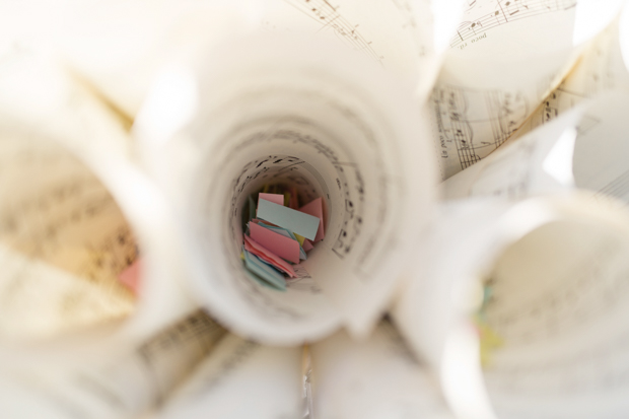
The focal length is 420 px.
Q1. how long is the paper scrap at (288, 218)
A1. 3.0 centimetres

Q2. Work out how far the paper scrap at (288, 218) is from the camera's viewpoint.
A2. 19.5 centimetres

